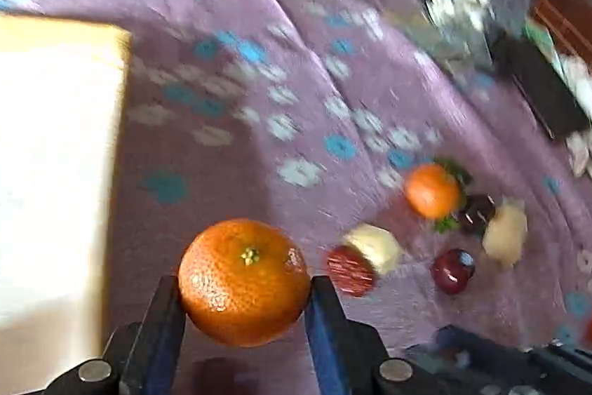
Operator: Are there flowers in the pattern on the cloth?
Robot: Yes, the cloth has a flower pattern.
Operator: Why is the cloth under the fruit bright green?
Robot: It isn't green; it's purple.
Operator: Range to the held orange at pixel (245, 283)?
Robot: 10cm.
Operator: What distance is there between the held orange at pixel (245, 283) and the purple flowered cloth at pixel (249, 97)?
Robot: 23cm.
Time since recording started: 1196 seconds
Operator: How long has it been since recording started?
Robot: 1196 seconds
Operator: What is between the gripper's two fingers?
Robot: An orange citrus fruit
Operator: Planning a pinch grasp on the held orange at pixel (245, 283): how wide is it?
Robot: 3cm.
